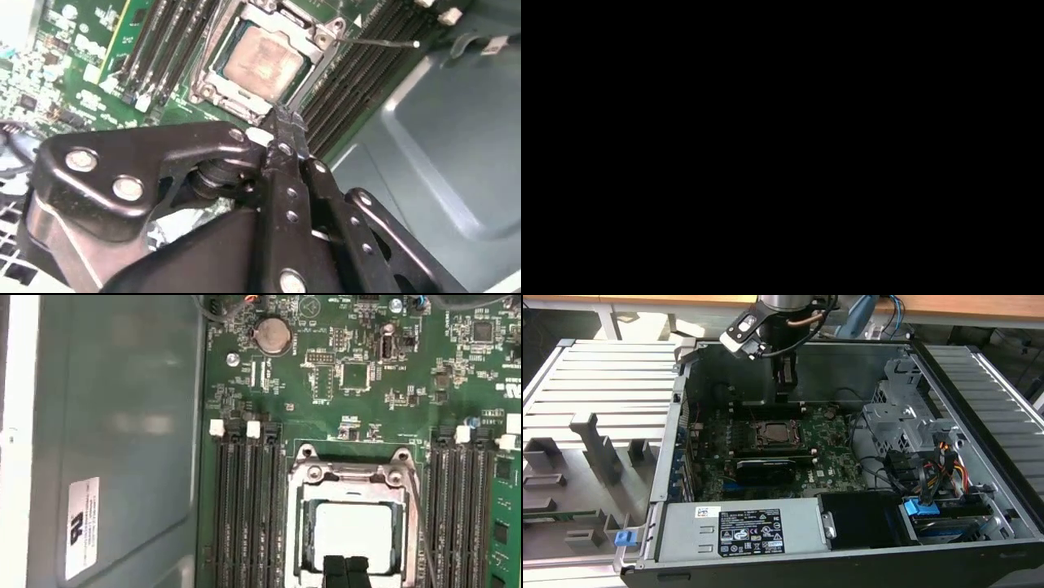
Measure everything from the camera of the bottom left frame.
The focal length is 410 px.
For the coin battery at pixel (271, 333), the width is 2.3 centimeters.
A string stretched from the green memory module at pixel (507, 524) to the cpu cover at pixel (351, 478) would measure 8.6 centimeters.
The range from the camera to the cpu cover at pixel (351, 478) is 23.3 centimeters.
